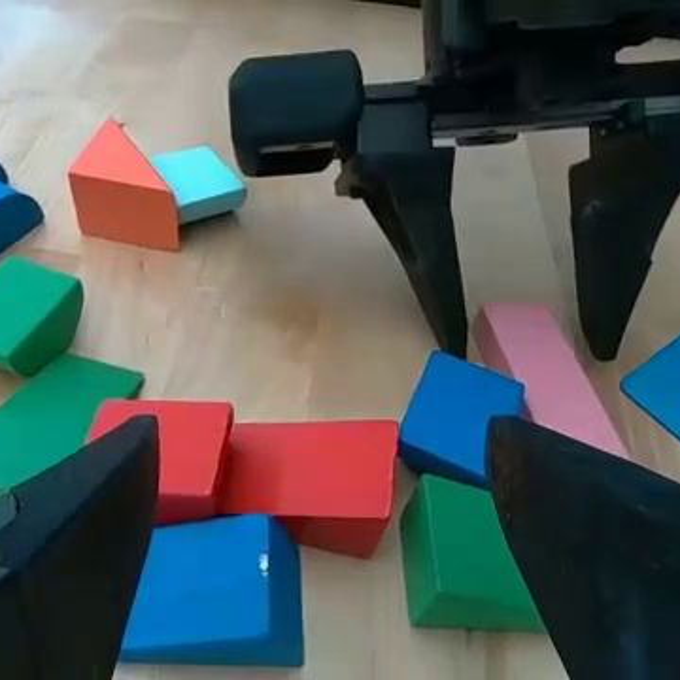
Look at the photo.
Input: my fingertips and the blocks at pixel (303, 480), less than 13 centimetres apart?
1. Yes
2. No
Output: 1.
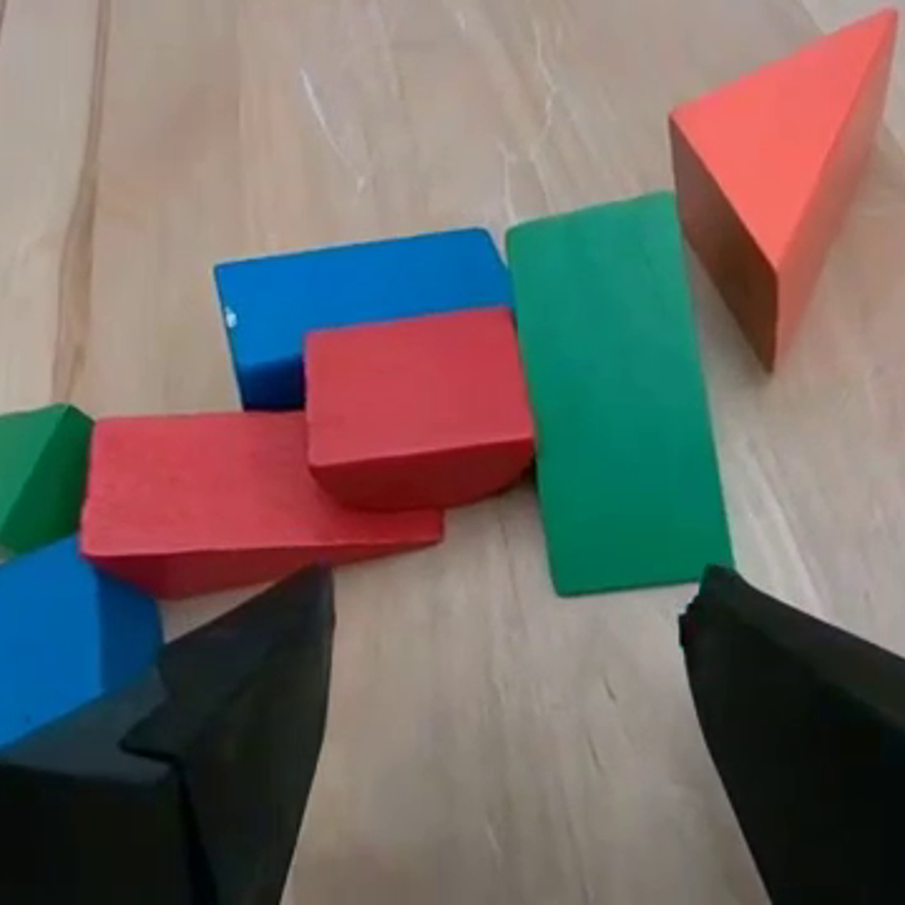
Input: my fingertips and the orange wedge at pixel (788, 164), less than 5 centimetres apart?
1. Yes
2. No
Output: 2.
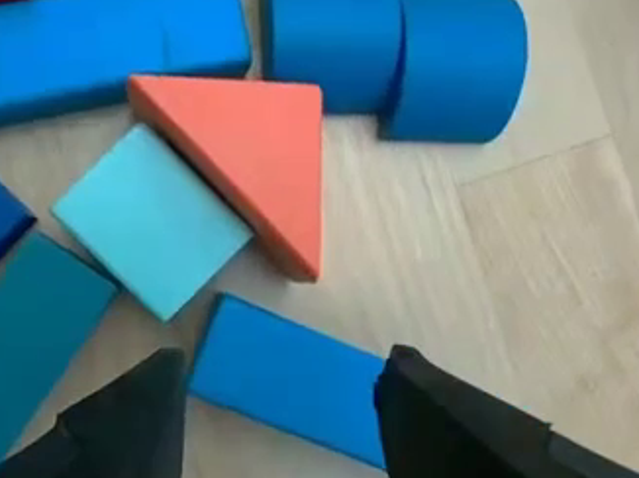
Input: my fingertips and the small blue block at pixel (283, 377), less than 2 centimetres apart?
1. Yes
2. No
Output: 2.
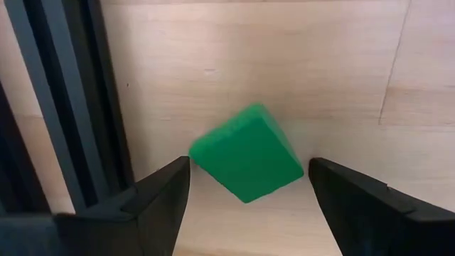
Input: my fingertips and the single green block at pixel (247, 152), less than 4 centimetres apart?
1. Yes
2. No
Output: 1.
